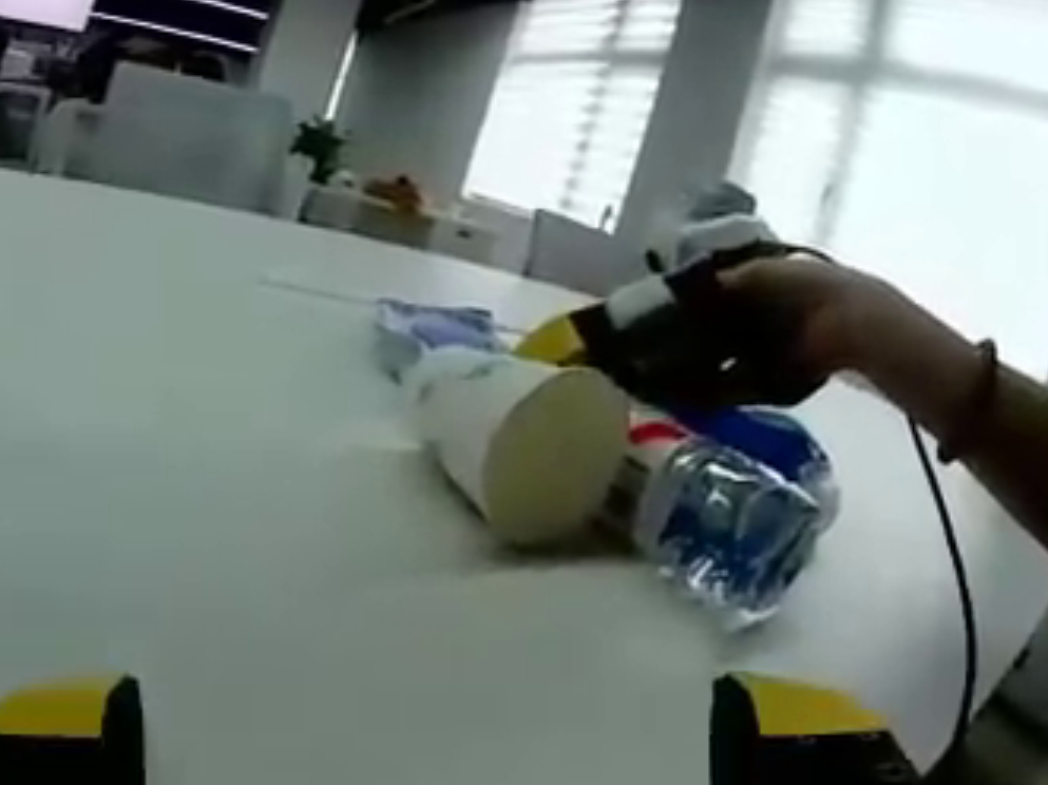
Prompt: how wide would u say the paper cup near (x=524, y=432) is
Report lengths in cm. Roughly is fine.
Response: 8

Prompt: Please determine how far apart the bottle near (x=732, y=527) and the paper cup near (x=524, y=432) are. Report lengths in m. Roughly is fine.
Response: 0.09

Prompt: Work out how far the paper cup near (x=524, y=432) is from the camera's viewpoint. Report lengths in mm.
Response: 252

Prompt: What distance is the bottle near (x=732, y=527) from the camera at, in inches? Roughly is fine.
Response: 10

